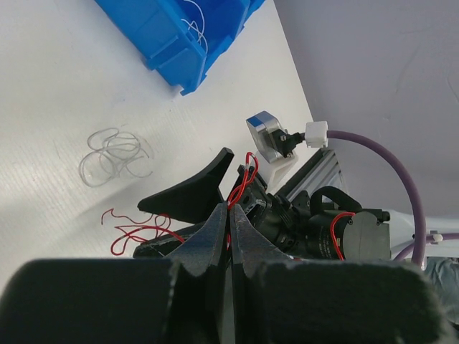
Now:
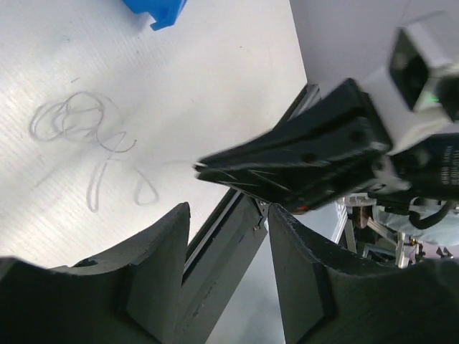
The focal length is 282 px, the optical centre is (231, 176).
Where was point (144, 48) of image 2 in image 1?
[175, 108]
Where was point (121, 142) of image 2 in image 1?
[150, 172]
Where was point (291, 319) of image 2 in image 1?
on the gripper
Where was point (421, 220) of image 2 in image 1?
moved
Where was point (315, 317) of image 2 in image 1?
on the gripper
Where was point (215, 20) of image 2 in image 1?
[233, 92]
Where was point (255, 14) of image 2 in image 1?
[268, 90]
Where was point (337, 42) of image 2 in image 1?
[345, 112]
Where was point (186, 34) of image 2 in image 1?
[208, 100]
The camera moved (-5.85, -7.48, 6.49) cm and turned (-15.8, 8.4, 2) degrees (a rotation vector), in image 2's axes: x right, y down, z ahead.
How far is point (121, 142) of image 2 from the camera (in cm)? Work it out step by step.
Same point in image 1: (150, 172)
Lens distortion: small
With the camera's turn undone = (150, 172) rotated by (15.8, -8.4, -2) degrees = (96, 93)
Disparity in y = 93 - 142 = -49 px
Pixels from centre = 93 - 176 = -83 px
Depth = (focal length * move down - pixels from centre * move ahead) / disparity = (282 * (-7.48) - (-83) * 6.49) / (-49) = (-2109.36 - (-538.67)) / (-49) = -1570.69 / (-49) = 32.1 cm
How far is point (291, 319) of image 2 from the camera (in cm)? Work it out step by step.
Same point in image 1: it moves with the camera, so can't triangulate
Estimated depth: about 9.2 cm
